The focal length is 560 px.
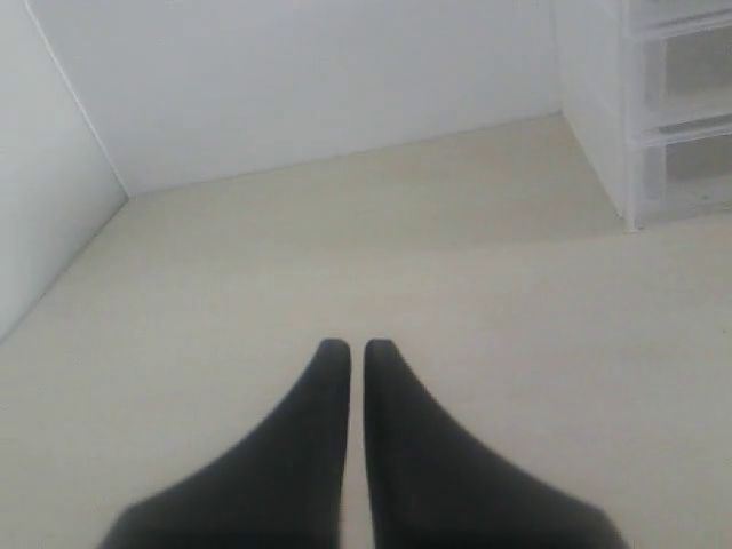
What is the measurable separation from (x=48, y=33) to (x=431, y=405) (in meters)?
0.711

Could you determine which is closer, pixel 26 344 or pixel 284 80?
pixel 26 344

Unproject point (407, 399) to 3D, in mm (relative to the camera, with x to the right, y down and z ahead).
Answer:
(7, 24, 90)

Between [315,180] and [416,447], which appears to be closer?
[416,447]

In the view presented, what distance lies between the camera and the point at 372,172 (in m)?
0.641

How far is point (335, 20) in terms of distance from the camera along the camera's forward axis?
0.603 metres

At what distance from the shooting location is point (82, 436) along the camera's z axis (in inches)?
15.52

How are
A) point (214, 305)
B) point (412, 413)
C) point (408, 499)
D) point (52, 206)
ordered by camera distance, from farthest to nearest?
point (52, 206)
point (214, 305)
point (412, 413)
point (408, 499)

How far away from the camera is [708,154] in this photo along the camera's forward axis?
1.314 feet

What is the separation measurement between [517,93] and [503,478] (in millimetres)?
617

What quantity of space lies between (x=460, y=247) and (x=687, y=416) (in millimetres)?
216

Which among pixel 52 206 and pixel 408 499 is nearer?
pixel 408 499

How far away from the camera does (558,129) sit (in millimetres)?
608

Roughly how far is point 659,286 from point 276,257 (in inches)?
12.62

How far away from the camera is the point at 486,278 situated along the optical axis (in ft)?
1.405

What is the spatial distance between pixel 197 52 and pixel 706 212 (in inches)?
20.69

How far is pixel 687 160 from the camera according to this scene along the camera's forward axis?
15.90 inches

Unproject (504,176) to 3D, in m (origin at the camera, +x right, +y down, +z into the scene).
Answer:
(0.138, -0.071, 0.553)

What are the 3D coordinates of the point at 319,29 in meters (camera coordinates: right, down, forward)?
(-0.048, -0.236, 0.609)

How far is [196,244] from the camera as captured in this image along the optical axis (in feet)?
1.962

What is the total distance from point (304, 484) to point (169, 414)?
0.362 meters

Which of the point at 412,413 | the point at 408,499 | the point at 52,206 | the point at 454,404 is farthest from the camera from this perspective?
the point at 52,206

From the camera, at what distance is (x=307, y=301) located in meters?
0.462
